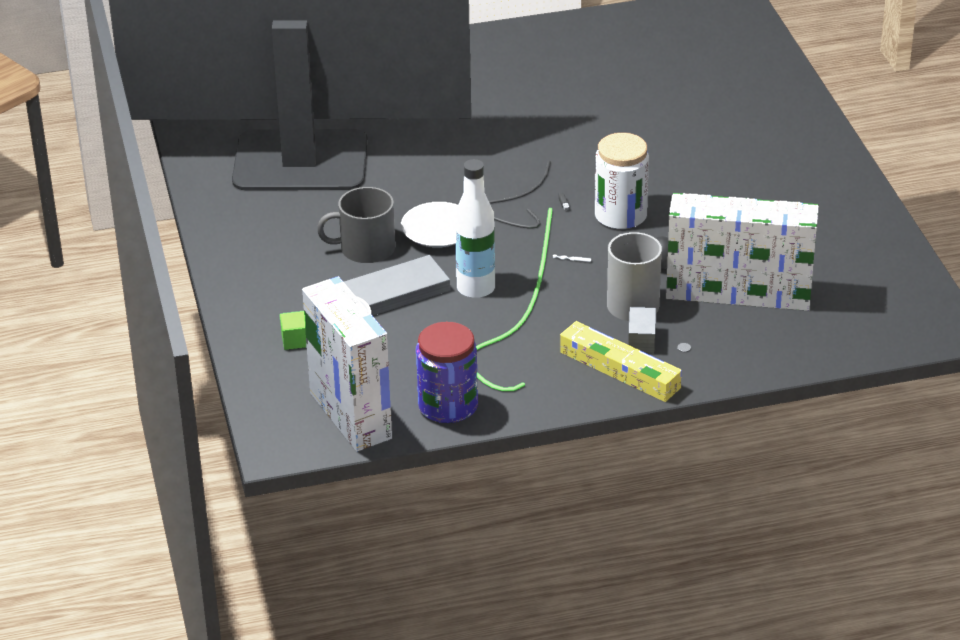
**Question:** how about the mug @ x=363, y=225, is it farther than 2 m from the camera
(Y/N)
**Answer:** Y

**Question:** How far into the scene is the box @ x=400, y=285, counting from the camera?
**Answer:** 3.81 m

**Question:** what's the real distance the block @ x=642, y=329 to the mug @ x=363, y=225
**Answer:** 0.49 m

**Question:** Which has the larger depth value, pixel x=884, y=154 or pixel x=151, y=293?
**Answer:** pixel x=884, y=154

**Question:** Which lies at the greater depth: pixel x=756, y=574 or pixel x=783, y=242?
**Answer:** pixel x=756, y=574

